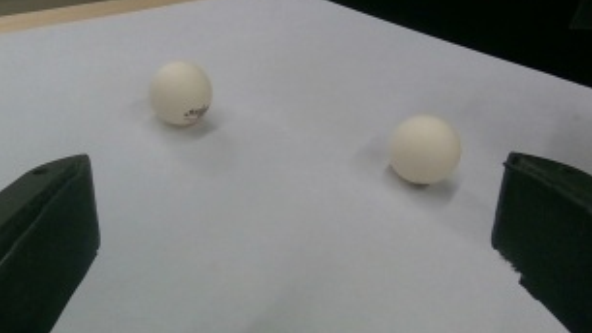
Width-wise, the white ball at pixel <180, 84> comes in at 4 cm.
